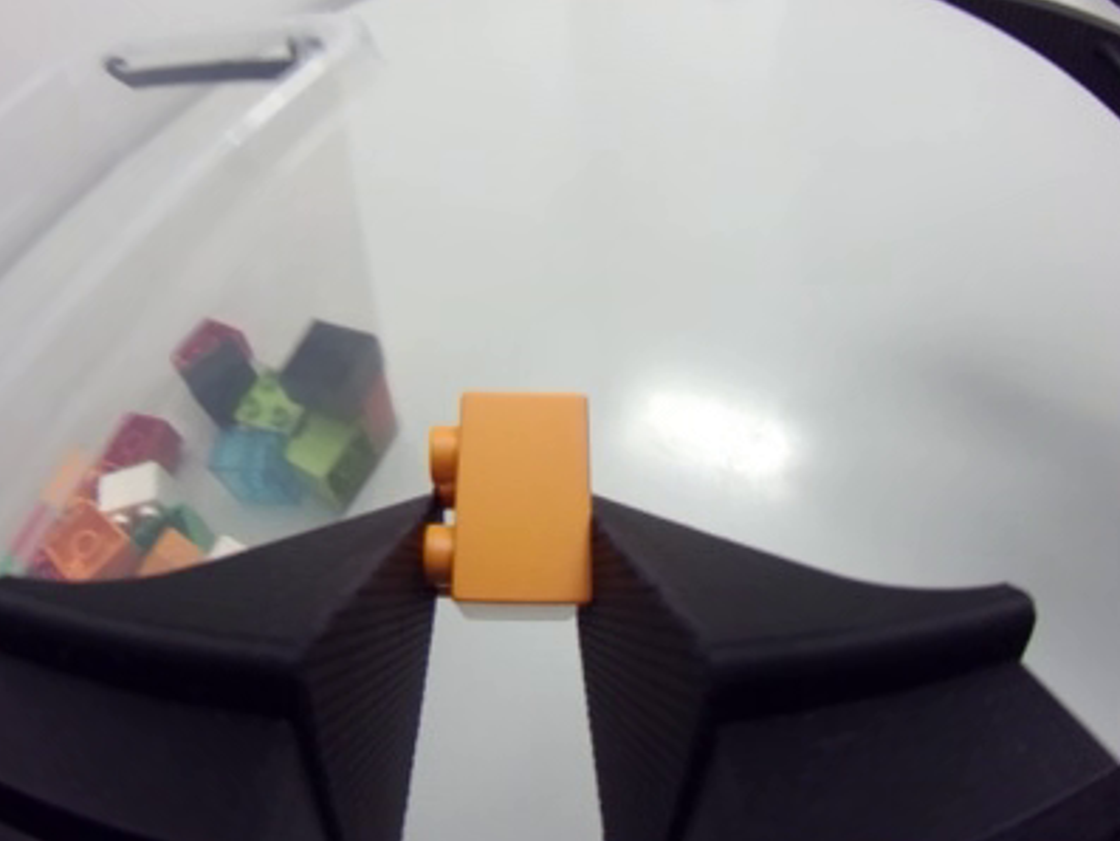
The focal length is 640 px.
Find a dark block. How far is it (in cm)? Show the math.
Pixel: (334, 368)
Edges: (317, 411), (347, 328)
Span in pixels = sqrt((347 - 317)**2 + (411 - 328)**2) = 88 px
Physical span ~ 3.1 cm
Distance = focal length * physical span / span in pixels = 640 * 3.1 / 88 = 22.5 cm
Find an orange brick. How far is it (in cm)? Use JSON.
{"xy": [88, 551], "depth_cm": 12.4}
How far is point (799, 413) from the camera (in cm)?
26.4
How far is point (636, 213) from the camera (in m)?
0.364
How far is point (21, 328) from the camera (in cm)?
22.6
